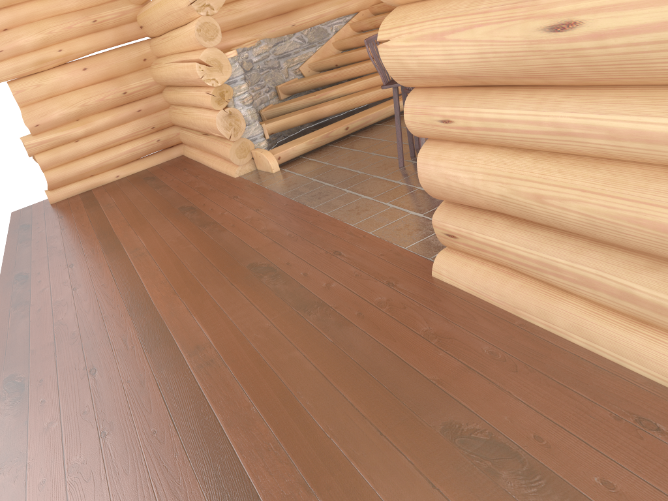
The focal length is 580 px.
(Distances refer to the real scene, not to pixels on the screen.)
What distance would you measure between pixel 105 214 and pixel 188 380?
5.07 metres

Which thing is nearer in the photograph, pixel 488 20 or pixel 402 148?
pixel 488 20

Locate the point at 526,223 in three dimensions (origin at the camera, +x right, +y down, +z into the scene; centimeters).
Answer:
(101, -14, 303)

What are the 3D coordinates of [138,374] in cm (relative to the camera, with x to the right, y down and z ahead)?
(-124, 79, 369)

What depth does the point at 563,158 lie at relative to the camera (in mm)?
2576

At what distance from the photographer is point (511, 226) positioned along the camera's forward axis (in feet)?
10.1

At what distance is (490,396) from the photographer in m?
2.61

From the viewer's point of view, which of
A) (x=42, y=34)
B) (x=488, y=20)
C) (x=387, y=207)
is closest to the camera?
(x=488, y=20)

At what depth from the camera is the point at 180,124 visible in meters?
9.55

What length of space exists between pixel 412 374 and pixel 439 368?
136 millimetres

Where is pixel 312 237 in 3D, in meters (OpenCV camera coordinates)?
(-0.18, -0.11, 4.97)

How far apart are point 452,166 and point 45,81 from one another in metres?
8.14

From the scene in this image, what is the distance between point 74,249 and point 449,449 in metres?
5.62

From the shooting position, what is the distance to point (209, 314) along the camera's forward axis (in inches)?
165

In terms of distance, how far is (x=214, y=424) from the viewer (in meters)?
3.00

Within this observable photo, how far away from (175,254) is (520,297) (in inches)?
139

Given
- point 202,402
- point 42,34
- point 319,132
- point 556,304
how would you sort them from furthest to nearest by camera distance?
point 42,34
point 319,132
point 202,402
point 556,304

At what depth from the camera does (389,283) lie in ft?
12.6

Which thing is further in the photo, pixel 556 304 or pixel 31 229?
pixel 31 229

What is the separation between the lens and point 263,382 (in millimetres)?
3212

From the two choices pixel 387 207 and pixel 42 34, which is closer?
pixel 387 207

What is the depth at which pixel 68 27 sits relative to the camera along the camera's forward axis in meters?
8.96

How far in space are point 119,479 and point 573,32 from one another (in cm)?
280
